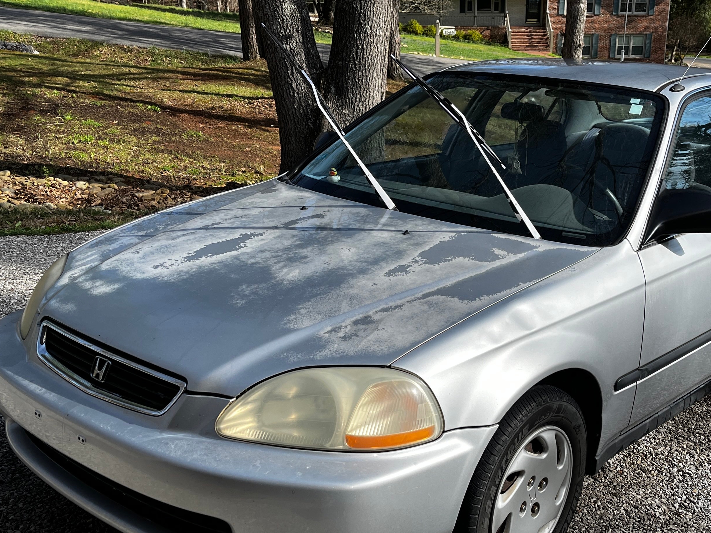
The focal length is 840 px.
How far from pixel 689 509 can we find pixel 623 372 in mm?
803

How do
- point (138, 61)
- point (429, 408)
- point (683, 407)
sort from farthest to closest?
point (138, 61), point (683, 407), point (429, 408)

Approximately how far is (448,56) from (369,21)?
81.3 feet

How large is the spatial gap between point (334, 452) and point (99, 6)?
3445 cm

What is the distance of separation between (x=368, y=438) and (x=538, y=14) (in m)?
51.3

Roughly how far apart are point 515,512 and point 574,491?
1.19 feet

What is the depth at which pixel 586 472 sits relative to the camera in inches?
117

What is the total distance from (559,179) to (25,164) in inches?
352

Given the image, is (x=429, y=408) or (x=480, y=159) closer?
(x=429, y=408)

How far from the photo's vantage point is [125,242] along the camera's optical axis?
3.30m

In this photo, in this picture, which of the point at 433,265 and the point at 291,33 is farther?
the point at 291,33

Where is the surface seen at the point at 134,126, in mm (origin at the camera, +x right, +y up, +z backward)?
(-3308, 2093, -13148)

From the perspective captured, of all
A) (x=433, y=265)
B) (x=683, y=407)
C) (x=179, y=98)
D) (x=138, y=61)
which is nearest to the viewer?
(x=433, y=265)

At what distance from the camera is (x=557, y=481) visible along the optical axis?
9.04ft

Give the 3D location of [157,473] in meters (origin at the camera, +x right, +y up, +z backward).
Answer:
(-0.53, -0.56, -2.29)

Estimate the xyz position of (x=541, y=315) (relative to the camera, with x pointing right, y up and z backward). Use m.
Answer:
(0.58, -0.15, -2.57)

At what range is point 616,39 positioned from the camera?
49133 mm

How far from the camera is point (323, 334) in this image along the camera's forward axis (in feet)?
7.96

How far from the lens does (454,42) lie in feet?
138

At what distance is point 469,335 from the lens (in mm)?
2397

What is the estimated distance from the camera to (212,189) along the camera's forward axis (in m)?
10.1

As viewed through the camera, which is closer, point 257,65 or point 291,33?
point 291,33

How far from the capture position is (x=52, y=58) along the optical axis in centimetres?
1775
